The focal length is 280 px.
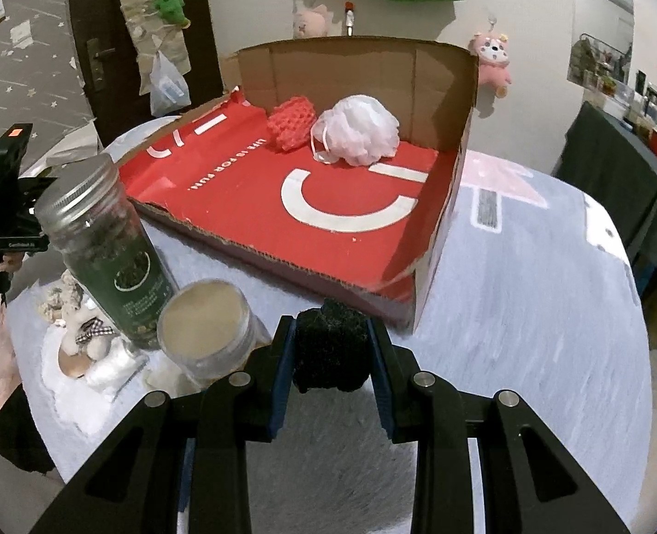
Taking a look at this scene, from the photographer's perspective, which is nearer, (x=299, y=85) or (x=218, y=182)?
(x=218, y=182)

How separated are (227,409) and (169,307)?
0.201 feet

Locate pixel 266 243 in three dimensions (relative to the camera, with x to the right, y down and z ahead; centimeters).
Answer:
(-5.0, -1.9, 22.7)

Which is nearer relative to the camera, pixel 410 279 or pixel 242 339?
pixel 242 339

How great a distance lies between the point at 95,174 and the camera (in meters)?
0.098

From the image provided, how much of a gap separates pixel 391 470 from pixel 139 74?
153.2 cm

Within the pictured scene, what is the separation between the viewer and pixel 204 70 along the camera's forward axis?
1.194 m

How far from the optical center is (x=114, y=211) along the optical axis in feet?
0.378

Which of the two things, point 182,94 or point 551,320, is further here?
point 182,94

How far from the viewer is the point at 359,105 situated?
0.266m

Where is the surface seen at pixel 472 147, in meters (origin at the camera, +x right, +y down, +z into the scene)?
(0.631, -0.512, 1.048)

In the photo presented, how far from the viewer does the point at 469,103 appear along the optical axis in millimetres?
252

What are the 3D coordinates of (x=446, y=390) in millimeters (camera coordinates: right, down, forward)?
(32, 34, 68)

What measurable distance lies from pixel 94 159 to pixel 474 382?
0.256 meters

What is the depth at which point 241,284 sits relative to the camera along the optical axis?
20.4cm

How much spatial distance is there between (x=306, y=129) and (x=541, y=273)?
303mm

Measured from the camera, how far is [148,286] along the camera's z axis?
147 millimetres

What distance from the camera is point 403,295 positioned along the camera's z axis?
0.440 feet

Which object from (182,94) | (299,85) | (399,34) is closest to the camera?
(299,85)

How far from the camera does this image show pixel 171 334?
0.096 metres

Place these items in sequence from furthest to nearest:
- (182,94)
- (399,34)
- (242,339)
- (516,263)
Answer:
(182,94) > (399,34) > (516,263) > (242,339)

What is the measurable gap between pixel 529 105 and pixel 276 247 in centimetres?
117.7

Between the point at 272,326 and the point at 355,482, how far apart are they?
109 millimetres
